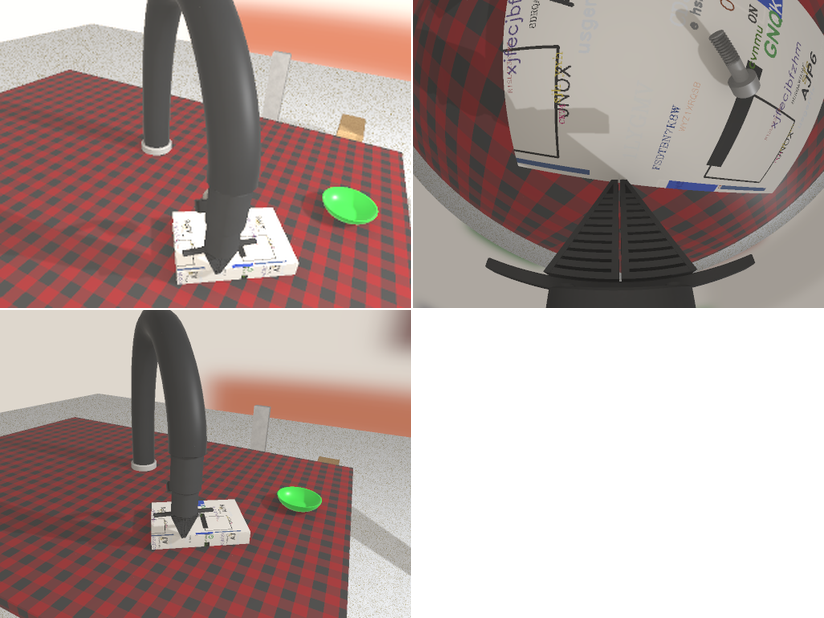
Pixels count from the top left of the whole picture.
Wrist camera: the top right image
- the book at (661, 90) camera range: 7 centimeters
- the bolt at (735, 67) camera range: 5 centimeters
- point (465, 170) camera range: 15 centimeters
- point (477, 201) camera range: 19 centimeters
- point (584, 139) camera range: 8 centimeters
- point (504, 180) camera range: 15 centimeters
